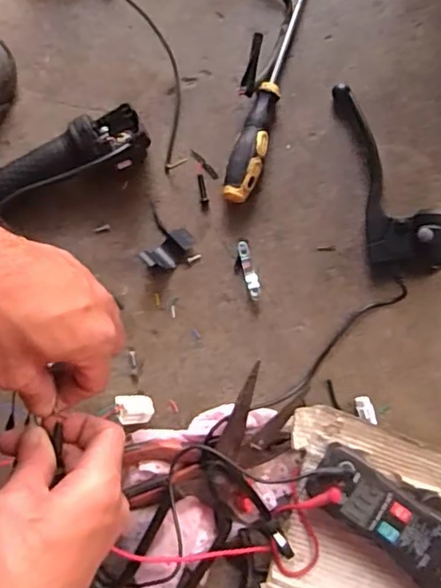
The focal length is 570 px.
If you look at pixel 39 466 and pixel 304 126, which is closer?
pixel 39 466

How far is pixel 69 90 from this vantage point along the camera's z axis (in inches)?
20.55

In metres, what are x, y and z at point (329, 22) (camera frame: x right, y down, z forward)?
(0.105, -0.262, 0.525)

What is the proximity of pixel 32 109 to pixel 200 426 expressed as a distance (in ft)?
1.059

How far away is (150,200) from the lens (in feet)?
1.667

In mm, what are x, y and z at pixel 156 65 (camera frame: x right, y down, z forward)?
(-61, -215, 521)

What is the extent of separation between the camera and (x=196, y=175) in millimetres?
510

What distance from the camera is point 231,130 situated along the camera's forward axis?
1.672 feet

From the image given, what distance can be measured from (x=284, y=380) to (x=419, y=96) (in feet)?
0.957

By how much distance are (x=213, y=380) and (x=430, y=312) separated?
0.649 ft

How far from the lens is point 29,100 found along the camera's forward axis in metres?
0.520

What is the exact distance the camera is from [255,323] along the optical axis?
0.501m

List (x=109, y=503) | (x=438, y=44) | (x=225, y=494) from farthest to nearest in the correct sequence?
(x=438, y=44)
(x=225, y=494)
(x=109, y=503)

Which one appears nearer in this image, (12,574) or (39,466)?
(12,574)

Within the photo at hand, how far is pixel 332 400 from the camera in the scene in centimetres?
49.3

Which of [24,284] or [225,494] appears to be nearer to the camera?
[24,284]

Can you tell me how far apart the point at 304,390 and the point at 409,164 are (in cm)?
22.5

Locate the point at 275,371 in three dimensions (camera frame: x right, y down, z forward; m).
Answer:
(0.047, 0.065, 0.495)

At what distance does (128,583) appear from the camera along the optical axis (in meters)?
0.481

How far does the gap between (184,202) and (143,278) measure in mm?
76

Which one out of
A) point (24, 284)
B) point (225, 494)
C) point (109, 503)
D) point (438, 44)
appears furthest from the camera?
point (438, 44)

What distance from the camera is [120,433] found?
373 millimetres

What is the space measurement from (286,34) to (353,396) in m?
0.335
